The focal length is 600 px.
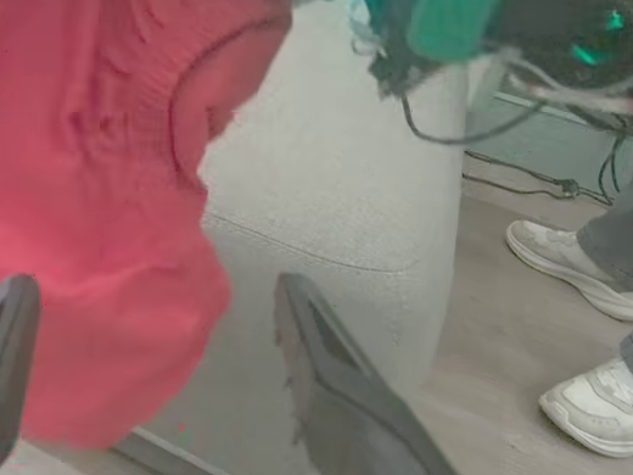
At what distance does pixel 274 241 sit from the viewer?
1.437 ft

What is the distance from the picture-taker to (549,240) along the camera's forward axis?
1.295 m

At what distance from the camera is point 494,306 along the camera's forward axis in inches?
44.19

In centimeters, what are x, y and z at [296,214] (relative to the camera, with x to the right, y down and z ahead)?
(-1.6, -1.7, 44.6)

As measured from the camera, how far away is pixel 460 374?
93.7 cm

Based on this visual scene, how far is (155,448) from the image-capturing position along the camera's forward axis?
0.539m

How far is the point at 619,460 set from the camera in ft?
2.918

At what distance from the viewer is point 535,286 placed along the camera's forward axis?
121.8 centimetres

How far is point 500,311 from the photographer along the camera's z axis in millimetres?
1114

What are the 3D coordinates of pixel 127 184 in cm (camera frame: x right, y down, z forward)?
(-7.7, -2.2, 23.3)

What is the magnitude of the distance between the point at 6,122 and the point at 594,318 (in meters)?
1.157

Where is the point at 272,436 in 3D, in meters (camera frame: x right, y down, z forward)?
(-0.037, 0.161, 0.492)

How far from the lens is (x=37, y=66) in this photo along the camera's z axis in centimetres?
20.9
